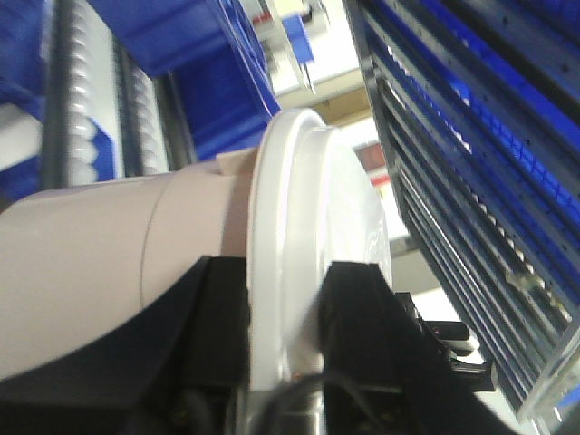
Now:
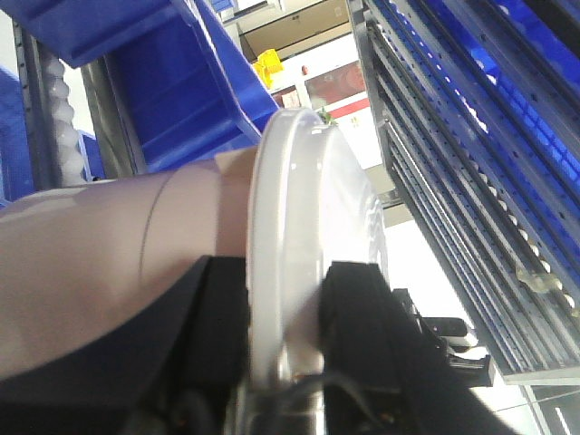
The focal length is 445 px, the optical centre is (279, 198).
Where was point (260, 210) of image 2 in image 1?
moved
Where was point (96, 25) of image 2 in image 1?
[167, 47]
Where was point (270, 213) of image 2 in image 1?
moved
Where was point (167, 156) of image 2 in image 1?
[208, 146]
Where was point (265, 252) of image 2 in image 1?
moved
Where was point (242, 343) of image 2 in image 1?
on the gripper
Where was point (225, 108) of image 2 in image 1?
[253, 108]
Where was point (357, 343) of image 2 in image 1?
on the gripper
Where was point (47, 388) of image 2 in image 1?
on the gripper
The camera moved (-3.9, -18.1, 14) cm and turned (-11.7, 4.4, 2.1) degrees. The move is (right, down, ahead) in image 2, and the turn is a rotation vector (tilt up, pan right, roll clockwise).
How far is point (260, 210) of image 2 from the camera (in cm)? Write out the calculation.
Same point in image 1: it moved, so can't triangulate
Depth by eye ≈ 10.7 cm
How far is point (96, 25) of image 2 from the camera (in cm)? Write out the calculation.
Same point in image 1: (167, 47)
Lens distortion: small
Corrected for the turn = (167, 47) rotated by (11.7, -4.4, -2.1) degrees = (109, -63)
Parallax in y = -63 − 25 = -88 px
Pixels from centre = -63 − 198 = -261 px
Depth = (focal length × move down − pixels from centre × move ahead) / parallax = (445 × (-18.1) − (-261) × 14) / (-88) = (-8054.5 − (-3654)) / (-88) = -4400.5 / (-88) = 50.0 cm
